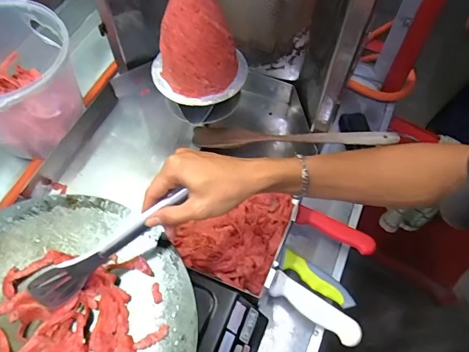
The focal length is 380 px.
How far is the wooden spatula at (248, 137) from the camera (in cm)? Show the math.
Edges: (192, 137), (399, 137)
Actual size ≈ 33.6 cm
Size in pixels = 399 − 192 = 207 px
Distance from the camera = focal length × actual size / size in pixels = 380 × 33.6 / 207 = 61.7 cm
